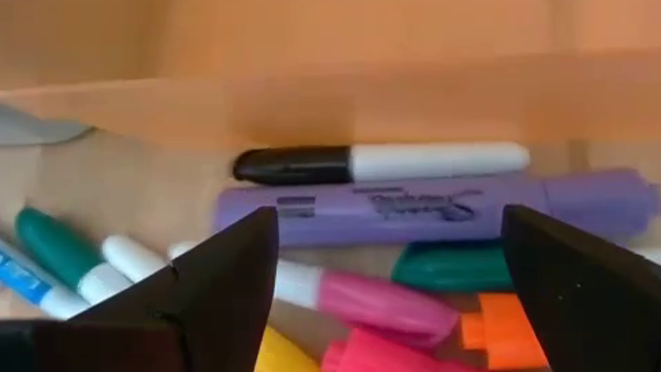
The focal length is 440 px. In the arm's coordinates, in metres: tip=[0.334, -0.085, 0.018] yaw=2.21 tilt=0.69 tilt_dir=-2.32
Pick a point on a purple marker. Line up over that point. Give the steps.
Purple marker: at (439, 207)
Where the gripper would land: (390, 228)
Error right in the picture ≈ 0.013 m
Error up in the picture ≈ 0.006 m
Picture right, in the arm's axes = (cos(yaw), sin(yaw)) = (cos(2.21), sin(2.21)) = (-0.597, 0.803)
Picture up, in the arm's axes = (-sin(yaw), cos(yaw)) = (-0.803, -0.597)
Move = error right × picture right + error up × picture up = 0.013 × (-0.597, 0.803) + 0.006 × (-0.803, -0.597) = (-0.013, 0.007) m
Goal = tip + move = (0.334, -0.085) + (-0.013, 0.007) = (0.321, -0.078) m
Length of the move = √((-0.013)² + 0.007²) = 0.015 m
Lined up already (within 0.02 m)? 0.015 < 0.02, so yes
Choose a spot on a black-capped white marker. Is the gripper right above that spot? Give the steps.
Black-capped white marker: at (377, 164)
Where the gripper would land: (390, 228)
Error right in the picture ≈ -0.003 m
Error up in the picture ≈ 0.019 m
Picture right, in the arm's axes = (cos(yaw), sin(yaw)) = (cos(2.21), sin(2.21)) = (-0.597, 0.803)
Picture up, in the arm's axes = (-sin(yaw), cos(yaw)) = (-0.803, -0.597)
Move = error right × picture right + error up × picture up = -0.003 × (-0.597, 0.803) + 0.019 × (-0.803, -0.597) = (-0.013, -0.014) m
Goal = tip + move = (0.334, -0.085) + (-0.013, -0.014) = (0.321, -0.099) m
Length of the move = √((-0.013)² + (-0.014)²) = 0.019 m
Lined up (within 0.02 m)? 0.019 < 0.02, so yes
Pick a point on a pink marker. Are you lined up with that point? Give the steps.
Pink marker: at (363, 298)
Where the gripper would land: (390, 228)
Error right in the picture ≈ -0.009 m
Error up in the picture ≈ -0.018 m
Picture right, in the arm's axes = (cos(yaw), sin(yaw)) = (cos(2.21), sin(2.21)) = (-0.597, 0.803)
Picture up, in the arm's axes = (-sin(yaw), cos(yaw)) = (-0.803, -0.597)
Move = error right × picture right + error up × picture up = -0.009 × (-0.597, 0.803) + (-0.018) × (-0.803, -0.597) = (0.020, 0.004) m
Goal = tip + move = (0.334, -0.085) + (0.020, 0.004) = (0.354, -0.081) m
Length of the move = √(0.020² + 0.004²) = 0.02040 m
Lined up (within 0.02 m)? 0.02040 ≥ 0.02, so no
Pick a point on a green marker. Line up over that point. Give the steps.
Green marker: at (63, 246)
Where the gripper would land: (390, 228)
Error right in the picture ≈ -0.109 m
Error up in the picture ≈ -0.002 m
Picture right, in the arm's axes = (cos(yaw), sin(yaw)) = (cos(2.21), sin(2.21)) = (-0.597, 0.803)
Picture up, in the arm's axes = (-sin(yaw), cos(yaw)) = (-0.803, -0.597)
Move = error right × picture right + error up × picture up = -0.109 × (-0.597, 0.803) + (-0.002) × (-0.803, -0.597) = (0.067, -0.086) m
Goal = tip + move = (0.334, -0.085) + (0.067, -0.086) = (0.401, -0.171) m
Length of the move = √(0.067² + (-0.086)²) = 0.109 m
Lined up already (within 0.02 m)? 0.109 ≥ 0.02, so no
